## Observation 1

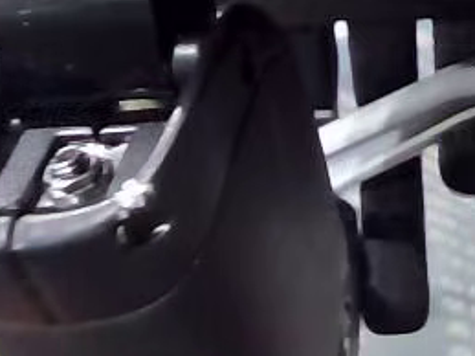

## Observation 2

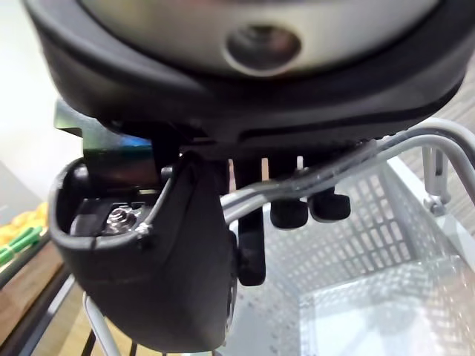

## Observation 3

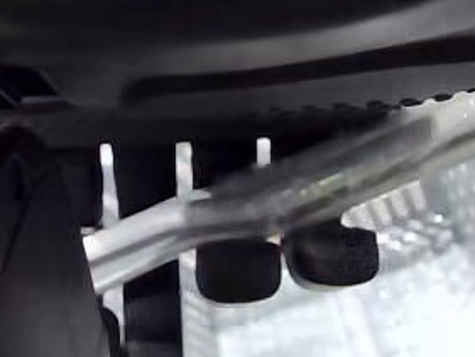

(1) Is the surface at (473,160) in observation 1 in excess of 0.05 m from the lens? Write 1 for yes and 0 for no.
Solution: 1
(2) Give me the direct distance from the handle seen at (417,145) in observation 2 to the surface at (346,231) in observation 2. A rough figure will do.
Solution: 0.27 m
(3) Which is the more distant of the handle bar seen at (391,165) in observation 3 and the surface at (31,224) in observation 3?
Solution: Probably the handle bar seen at (391,165) in observation 3.
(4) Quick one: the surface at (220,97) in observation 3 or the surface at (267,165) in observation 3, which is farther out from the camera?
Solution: The surface at (267,165) in observation 3 is farther.
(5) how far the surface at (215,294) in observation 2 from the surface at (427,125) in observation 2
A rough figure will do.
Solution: Around 0.11 m.
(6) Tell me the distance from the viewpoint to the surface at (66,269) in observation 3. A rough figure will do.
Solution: Its depth is about 0.07 m.
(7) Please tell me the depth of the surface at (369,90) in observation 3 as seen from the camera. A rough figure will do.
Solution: 0.07 m.
